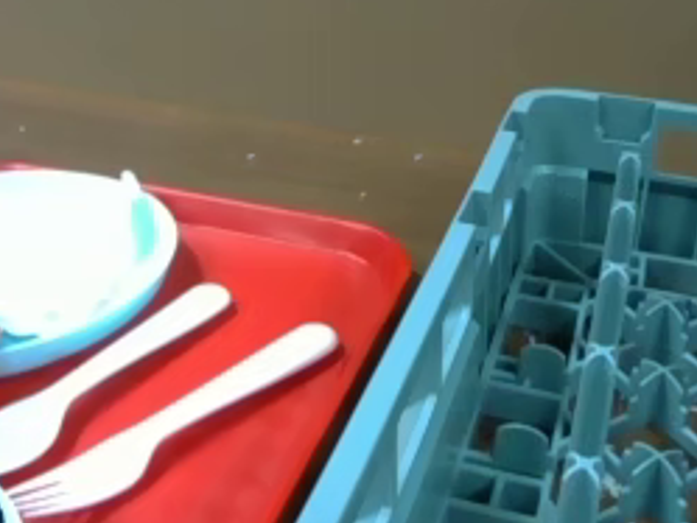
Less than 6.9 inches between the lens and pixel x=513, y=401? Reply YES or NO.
NO
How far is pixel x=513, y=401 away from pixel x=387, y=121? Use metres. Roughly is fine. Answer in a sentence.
Pixel x=513, y=401 and pixel x=387, y=121 sit about 0.31 metres from each other.
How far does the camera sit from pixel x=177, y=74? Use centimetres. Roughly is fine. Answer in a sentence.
In camera coordinates, pixel x=177, y=74 has a depth of 70 centimetres.
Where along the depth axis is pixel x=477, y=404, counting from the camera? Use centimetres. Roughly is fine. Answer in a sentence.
Pixel x=477, y=404 is at a depth of 37 centimetres.
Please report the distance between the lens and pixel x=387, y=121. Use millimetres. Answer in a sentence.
The estimated depth of pixel x=387, y=121 from the camera is 651 millimetres.
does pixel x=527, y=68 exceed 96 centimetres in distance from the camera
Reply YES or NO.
NO
